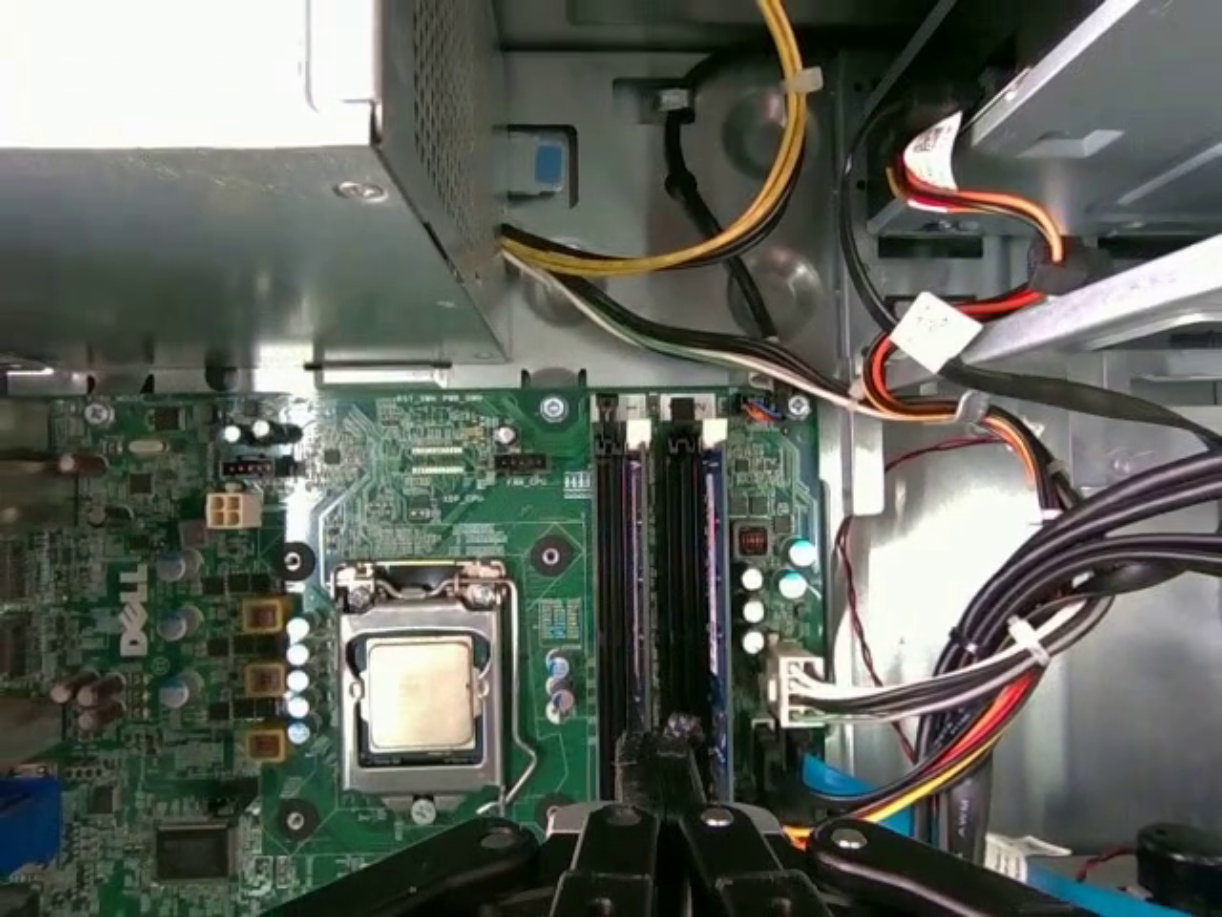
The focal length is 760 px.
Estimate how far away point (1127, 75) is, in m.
0.14
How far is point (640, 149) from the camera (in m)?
0.24
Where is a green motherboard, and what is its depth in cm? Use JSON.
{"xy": [197, 543], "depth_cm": 21.3}
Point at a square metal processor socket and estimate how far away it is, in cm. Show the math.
Pixel: (417, 705)
Endpoints: (417, 636), (420, 750)
Apparent size = sqrt((420 - 417)**2 + (750 - 636)**2) = 114 px
Actual size ~ 3.2 cm
Distance = focal length * actual size / apparent size = 760 * 3.2 / 114 = 21.3 cm
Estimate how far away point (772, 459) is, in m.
0.23
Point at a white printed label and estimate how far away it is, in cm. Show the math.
Pixel: (930, 333)
Endpoints: (907, 310), (960, 352)
Apparent size = sqrt((960 - 907)**2 + (352 - 310)**2) = 68 px
Actual size ~ 1.4 cm
Distance = focal length * actual size / apparent size = 760 * 1.4 / 68 = 15.6 cm
